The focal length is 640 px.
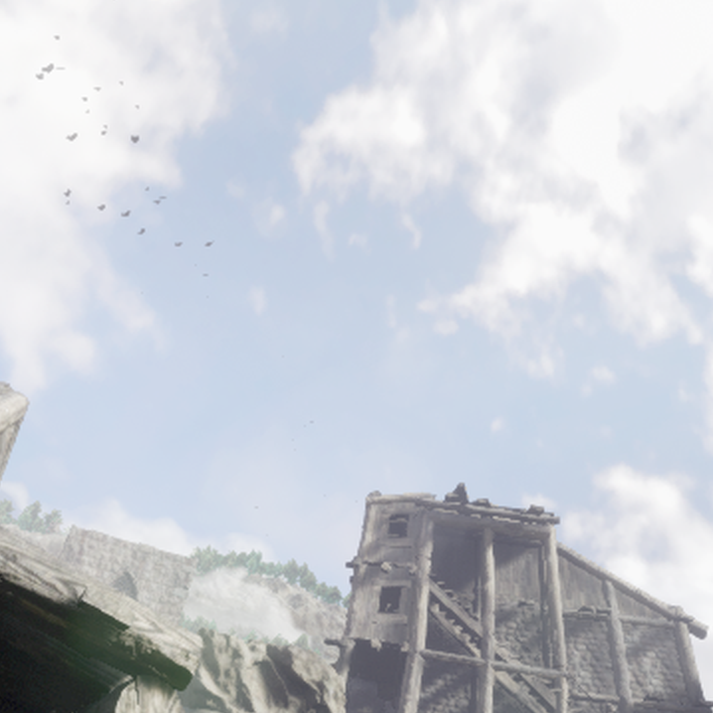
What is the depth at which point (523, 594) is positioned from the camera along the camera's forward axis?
2322 cm

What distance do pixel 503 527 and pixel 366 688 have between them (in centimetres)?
755

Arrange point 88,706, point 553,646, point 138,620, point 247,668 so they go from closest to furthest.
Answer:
1. point 138,620
2. point 88,706
3. point 247,668
4. point 553,646

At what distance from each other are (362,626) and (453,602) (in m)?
3.23

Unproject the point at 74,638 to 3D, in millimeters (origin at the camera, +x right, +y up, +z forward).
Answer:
(-2252, -2288, 4862)

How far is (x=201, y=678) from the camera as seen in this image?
50.1 ft

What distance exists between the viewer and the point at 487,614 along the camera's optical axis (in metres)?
20.5

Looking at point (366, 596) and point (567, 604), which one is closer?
point (366, 596)

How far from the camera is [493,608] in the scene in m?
20.8

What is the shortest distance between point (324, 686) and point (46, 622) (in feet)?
41.7

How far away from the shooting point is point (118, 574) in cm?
2873

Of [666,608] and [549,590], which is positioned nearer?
[549,590]

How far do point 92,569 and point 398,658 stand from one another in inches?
605

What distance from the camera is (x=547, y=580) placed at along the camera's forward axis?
2148cm

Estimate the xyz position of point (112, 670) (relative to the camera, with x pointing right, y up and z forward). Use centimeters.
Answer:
(-234, -305, 580)

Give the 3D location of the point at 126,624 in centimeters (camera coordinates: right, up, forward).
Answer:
(-170, -201, 450)

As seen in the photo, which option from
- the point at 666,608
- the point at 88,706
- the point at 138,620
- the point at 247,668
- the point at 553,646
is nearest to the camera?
the point at 138,620

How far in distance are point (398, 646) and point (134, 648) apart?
57.6ft

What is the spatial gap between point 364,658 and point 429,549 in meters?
4.64

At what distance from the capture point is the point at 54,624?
4.68 meters

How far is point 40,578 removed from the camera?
4.61 metres

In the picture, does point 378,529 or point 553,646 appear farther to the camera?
point 378,529

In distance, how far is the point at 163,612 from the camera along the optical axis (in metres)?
28.5
